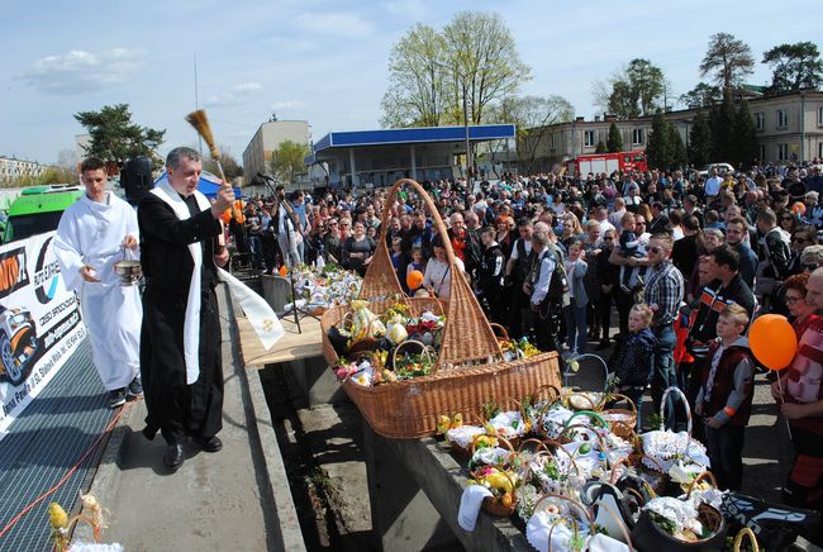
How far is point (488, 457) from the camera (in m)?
3.174
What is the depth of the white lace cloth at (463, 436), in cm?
351.6
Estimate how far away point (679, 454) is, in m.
2.947
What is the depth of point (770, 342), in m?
3.496
